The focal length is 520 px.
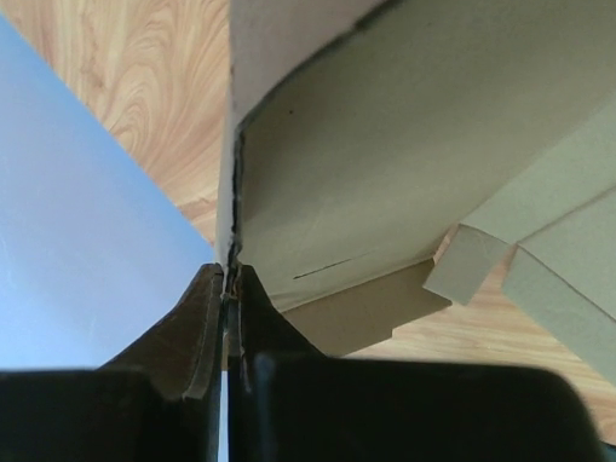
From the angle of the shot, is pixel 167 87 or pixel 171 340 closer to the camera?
pixel 171 340

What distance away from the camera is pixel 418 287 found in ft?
0.963

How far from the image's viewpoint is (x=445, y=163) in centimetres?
17.6

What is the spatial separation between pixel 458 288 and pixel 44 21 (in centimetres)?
47.4

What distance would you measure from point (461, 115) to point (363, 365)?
12.3 cm

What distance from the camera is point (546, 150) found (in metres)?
0.214

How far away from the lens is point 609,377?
27.8cm

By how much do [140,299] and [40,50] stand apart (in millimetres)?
334

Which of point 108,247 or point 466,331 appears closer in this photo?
point 466,331

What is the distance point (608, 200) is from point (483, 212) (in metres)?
0.055

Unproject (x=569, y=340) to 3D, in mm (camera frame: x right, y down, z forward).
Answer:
(127, 54, 281)

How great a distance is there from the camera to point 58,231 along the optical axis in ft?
2.044

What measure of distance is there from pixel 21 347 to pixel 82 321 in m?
0.079

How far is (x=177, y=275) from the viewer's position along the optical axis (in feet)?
2.266

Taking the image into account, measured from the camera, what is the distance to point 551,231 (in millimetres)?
244

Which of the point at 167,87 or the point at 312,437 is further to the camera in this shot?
the point at 167,87

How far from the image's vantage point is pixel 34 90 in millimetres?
618

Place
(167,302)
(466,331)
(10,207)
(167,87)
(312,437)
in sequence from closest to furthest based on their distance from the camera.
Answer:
(312,437) < (466,331) < (167,87) < (10,207) < (167,302)

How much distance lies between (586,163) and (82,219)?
0.582 meters

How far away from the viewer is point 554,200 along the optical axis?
0.231 m

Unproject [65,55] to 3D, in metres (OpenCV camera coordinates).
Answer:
(-0.260, -0.190, 0.520)

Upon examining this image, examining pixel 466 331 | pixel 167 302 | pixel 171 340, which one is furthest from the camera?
pixel 167 302

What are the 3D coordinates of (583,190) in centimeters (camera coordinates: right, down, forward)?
(10.5, -1.6, 21.8)
